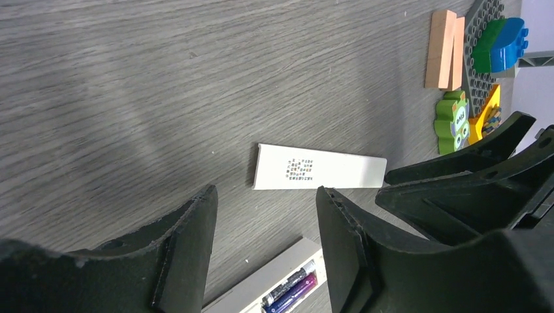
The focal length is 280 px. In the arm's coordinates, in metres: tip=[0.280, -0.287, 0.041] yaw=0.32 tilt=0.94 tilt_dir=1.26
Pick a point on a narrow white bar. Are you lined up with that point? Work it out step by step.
Narrow white bar: pixel (291, 167)
Where the gripper would land if lowered straight down: (240, 181)
Offset right in the image ≈ 0.038 m
Offset up in the image ≈ 0.004 m
Image right, in the arm's axes = (cos(yaw), sin(yaw)) = (cos(0.32), sin(0.32)) = (0.949, 0.315)
Image up, in the arm's axes = (-sin(yaw), cos(yaw)) = (-0.315, 0.949)
Move = offset right * image right + offset up * image up = 0.038 * (0.949, 0.315) + 0.004 * (-0.315, 0.949) = (0.035, 0.016) m
Target = tip + move = (0.280, -0.287) + (0.035, 0.016) = (0.315, -0.271) m
Distance to move = sqrt(0.035^2 + 0.016^2) = 0.038 m
Lined up (within 0.02 m)? 0.038 >= 0.02, so no
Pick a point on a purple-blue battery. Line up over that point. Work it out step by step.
Purple-blue battery: pixel (304, 286)
Where the gripper would land if lowered straight down: (240, 181)
Offset right in the image ≈ 0.038 m
Offset up in the image ≈ -0.077 m
Image right, in the arm's axes = (cos(yaw), sin(yaw)) = (cos(0.32), sin(0.32)) = (0.949, 0.315)
Image up, in the arm's axes = (-sin(yaw), cos(yaw)) = (-0.315, 0.949)
Move = offset right * image right + offset up * image up = 0.038 * (0.949, 0.315) + (-0.077) * (-0.315, 0.949) = (0.060, -0.061) m
Target = tip + move = (0.280, -0.287) + (0.060, -0.061) = (0.340, -0.348) m
Distance to move = sqrt(0.060^2 + (-0.061)^2) = 0.086 m
Lined up before moving (within 0.02 m)? 0.086 >= 0.02, so no
